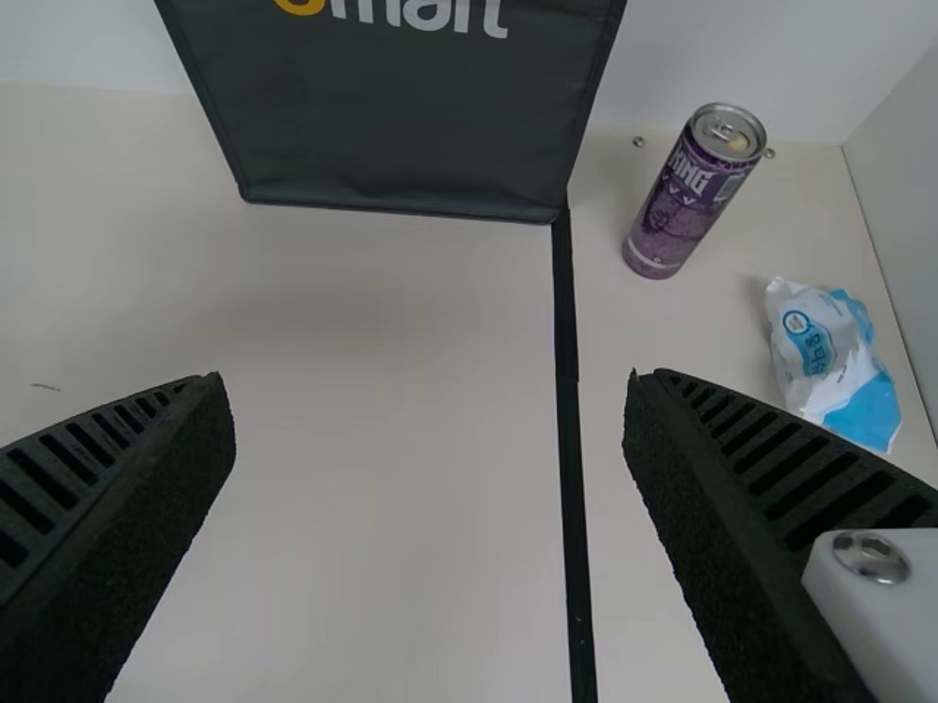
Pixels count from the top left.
What does the purple can measure across?
Answer:
5.6cm
Need the purple can's length.
Answer:
15.7cm
how far the purple can near (691, 192) from the blue-white packet near (833, 359)
Answer:
17.2cm
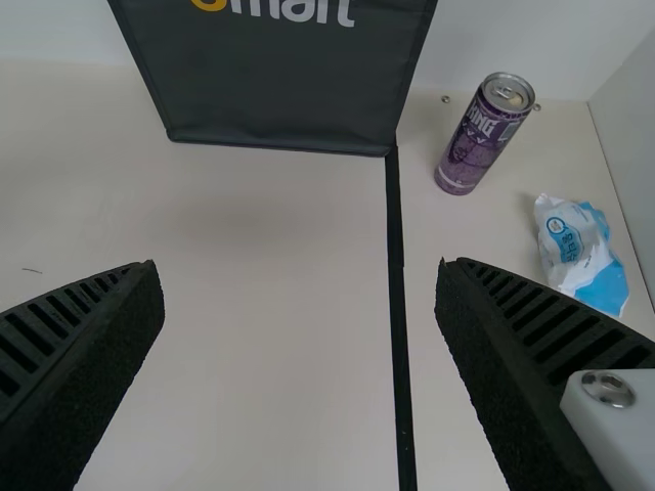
how far the purple can near (480, 138) from the blue-and-white packet near (578, 251)
Answer:
17.0cm
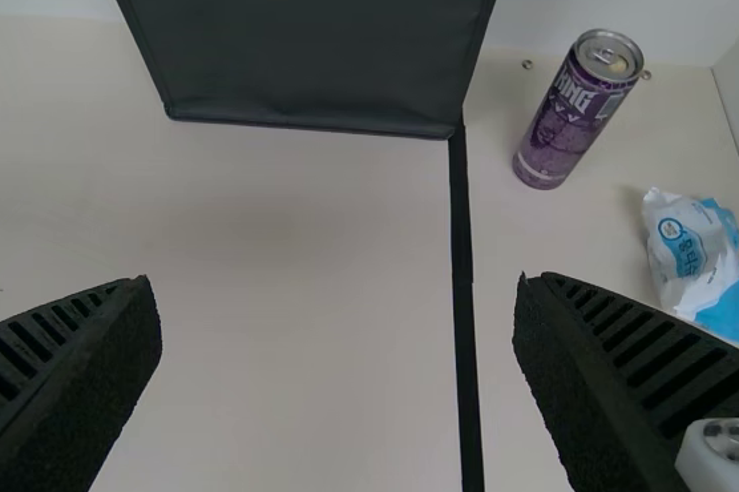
how far the purple can near (578, 109) from the blue-white package near (706, 265)
Answer:
17.1cm
